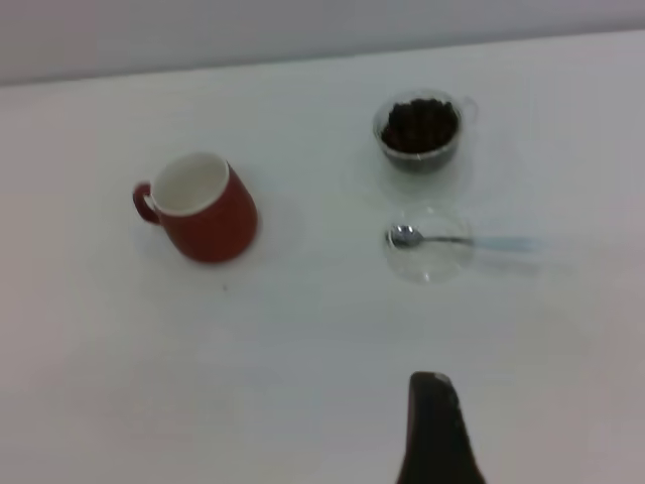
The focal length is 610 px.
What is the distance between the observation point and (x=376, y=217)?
0.625m

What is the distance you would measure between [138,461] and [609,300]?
1.400ft

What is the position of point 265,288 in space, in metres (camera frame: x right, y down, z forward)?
(-0.051, 0.041, 0.606)

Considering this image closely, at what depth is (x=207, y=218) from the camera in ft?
1.859

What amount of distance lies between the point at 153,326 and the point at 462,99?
1.357ft

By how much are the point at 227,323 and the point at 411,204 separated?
0.220 meters

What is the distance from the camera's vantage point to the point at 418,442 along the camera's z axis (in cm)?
9.7

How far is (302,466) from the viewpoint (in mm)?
505

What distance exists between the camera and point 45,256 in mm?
691

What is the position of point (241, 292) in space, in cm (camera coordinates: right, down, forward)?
(-7.5, 4.5, 60.9)

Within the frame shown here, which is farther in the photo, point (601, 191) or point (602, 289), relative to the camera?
point (601, 191)

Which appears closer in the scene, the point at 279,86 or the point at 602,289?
the point at 602,289

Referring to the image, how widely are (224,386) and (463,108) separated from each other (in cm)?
39.3

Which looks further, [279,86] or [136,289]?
[279,86]

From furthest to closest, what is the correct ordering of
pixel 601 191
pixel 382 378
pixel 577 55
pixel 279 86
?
pixel 279 86, pixel 577 55, pixel 601 191, pixel 382 378

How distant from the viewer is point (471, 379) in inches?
20.24

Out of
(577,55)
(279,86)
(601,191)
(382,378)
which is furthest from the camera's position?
(279,86)

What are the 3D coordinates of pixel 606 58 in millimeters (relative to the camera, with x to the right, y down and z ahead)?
(317, -207, 678)

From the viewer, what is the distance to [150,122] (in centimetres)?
78.0

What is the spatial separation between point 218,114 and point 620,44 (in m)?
0.469

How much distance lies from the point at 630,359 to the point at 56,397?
509 millimetres

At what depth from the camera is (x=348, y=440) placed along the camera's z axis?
0.508 metres

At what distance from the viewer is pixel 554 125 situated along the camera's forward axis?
0.642 metres
